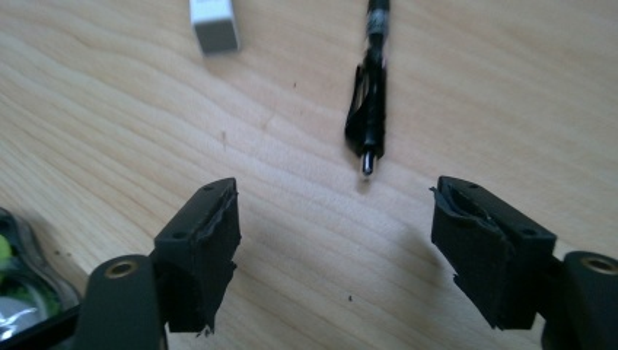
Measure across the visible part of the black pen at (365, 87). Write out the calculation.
Actual size ~ 1.4 cm
Opposite edges: (353, 87), (385, 88)
Apparent size = sqrt((385 - 353)**2 + (88 - 87)**2) = 32 px
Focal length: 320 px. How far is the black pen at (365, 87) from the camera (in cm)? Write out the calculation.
Depth = focal length * actual size / apparent size = 320 * 1.4 / 32 = 14.0 cm
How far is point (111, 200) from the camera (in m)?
0.118
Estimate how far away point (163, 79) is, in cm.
15.0
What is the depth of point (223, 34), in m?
0.148
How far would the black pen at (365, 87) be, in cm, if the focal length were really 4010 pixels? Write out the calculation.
Depth = focal length * actual size / apparent size = 4010 * 1.4 / 32 = 175.4 cm
